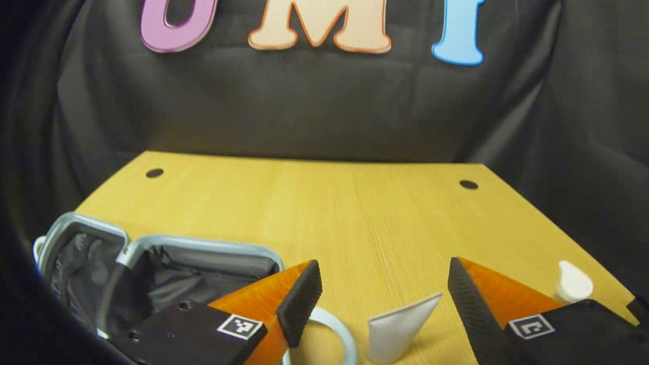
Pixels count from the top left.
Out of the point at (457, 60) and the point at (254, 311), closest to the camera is the point at (254, 311).
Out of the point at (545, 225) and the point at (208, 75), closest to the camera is the point at (545, 225).
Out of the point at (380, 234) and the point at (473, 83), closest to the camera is the point at (380, 234).
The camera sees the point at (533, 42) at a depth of 0.488 m.
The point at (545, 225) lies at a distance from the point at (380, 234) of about 0.373 m.
